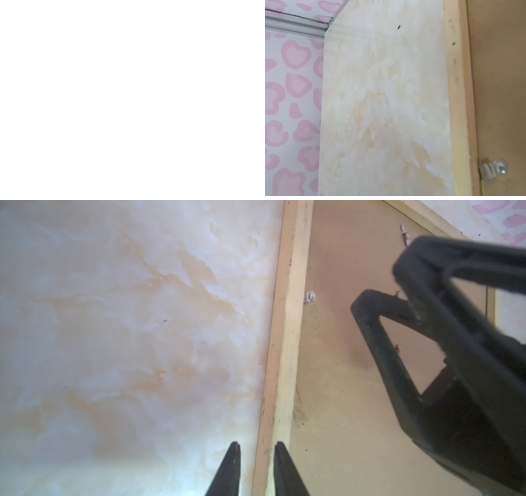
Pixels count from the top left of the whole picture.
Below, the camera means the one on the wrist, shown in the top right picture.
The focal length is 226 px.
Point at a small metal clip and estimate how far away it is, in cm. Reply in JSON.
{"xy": [494, 169], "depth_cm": 12.5}
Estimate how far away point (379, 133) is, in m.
0.265
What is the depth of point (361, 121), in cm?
31.4
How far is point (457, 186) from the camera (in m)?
0.141
